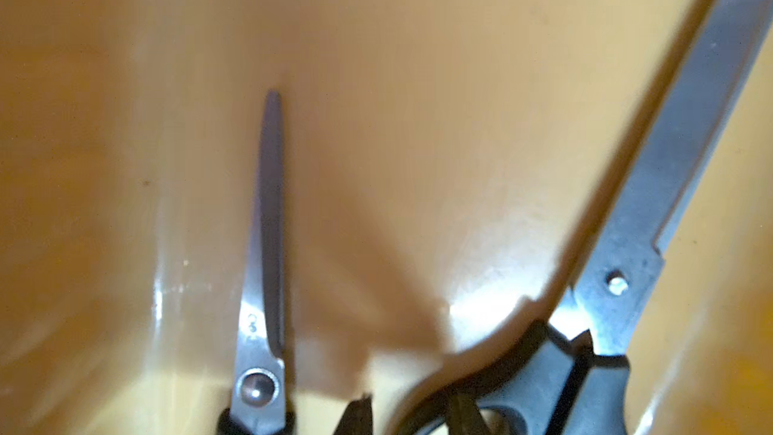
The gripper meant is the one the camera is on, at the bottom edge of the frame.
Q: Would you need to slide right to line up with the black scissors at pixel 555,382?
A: yes
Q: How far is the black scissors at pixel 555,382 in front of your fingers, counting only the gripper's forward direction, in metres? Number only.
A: 0.006
